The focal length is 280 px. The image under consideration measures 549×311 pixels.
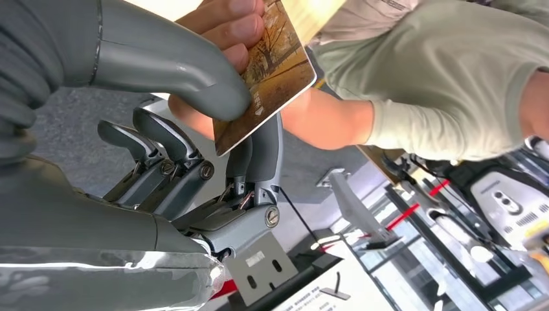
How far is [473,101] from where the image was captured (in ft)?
1.773

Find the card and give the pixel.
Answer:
(268, 70)

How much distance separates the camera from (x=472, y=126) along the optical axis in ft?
1.763

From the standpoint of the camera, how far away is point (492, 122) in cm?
54.1

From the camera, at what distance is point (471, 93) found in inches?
21.34

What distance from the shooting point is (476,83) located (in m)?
0.543

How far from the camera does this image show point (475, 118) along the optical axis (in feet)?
1.766

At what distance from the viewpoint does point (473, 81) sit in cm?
54.4
